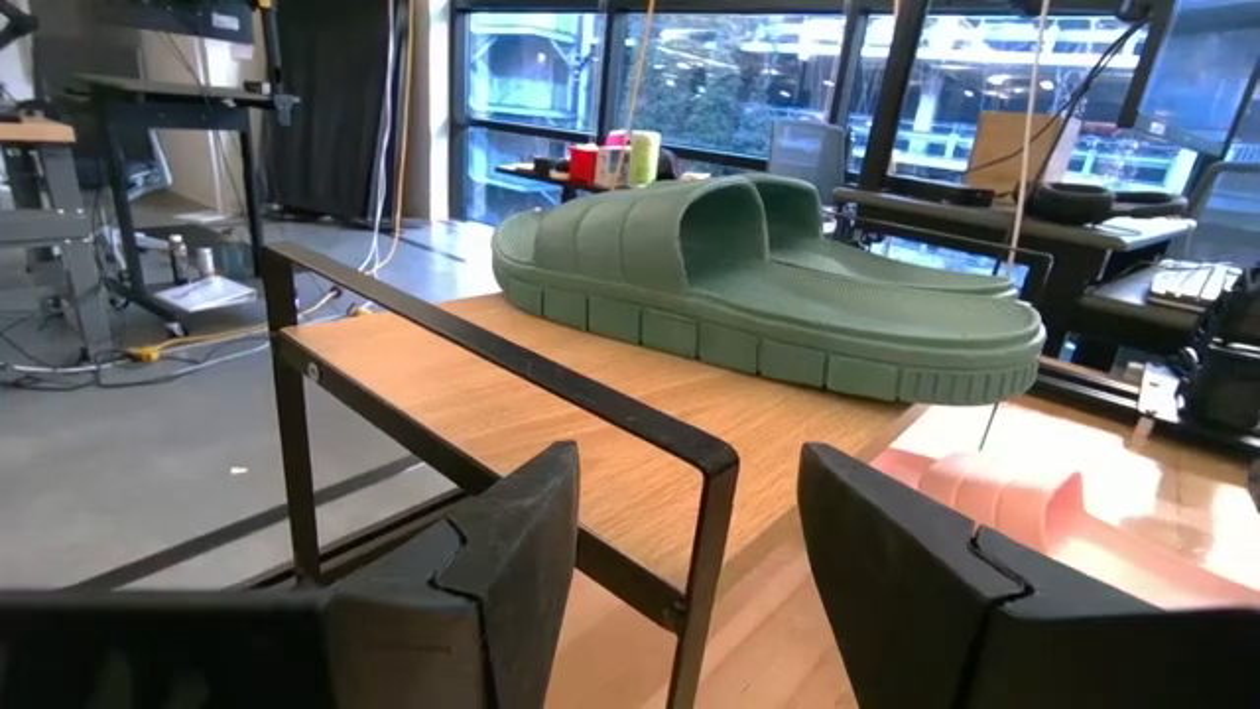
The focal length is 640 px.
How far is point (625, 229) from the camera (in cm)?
23.3
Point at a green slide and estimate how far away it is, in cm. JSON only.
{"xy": [640, 264], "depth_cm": 23.2}
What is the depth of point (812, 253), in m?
0.352
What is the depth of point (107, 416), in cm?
202.1
